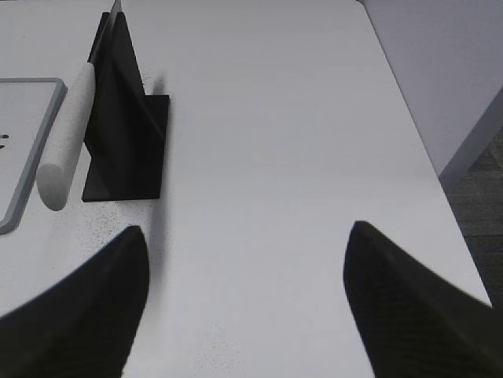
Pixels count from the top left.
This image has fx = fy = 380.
Is the robot's tool lined up with the knife at pixel (x=64, y=145), allowing 5 centimeters of error? No
Would the hand remain short of the knife at pixel (x=64, y=145) following a 35 centimeters forward move along its axis? No
Looking at the image, does the black stand at pixel (x=124, y=141) sit to the right of the end effector? No
How far does the TCP still need to travel forward to reach the level of the black stand at pixel (x=124, y=141), in cm? Leave out the unit. 25.9
